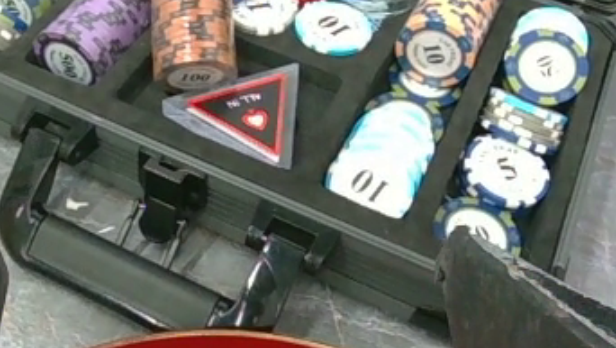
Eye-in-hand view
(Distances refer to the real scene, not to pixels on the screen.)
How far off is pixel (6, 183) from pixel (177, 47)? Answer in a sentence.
distance from pixel (177, 47) to pixel (6, 183) is roughly 4.5 inches

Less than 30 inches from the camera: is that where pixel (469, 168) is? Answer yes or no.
Yes

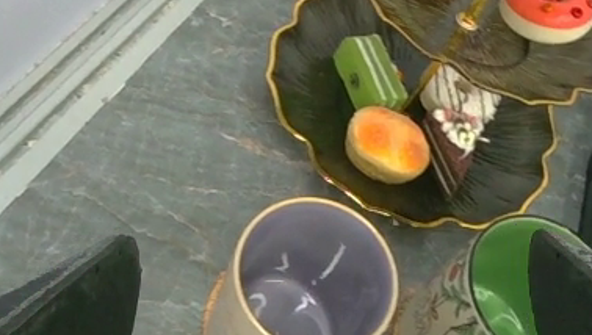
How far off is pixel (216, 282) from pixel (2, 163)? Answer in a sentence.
distance from pixel (2, 163) to pixel (216, 282) is roughly 7.0 inches

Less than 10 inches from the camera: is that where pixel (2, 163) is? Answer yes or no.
No

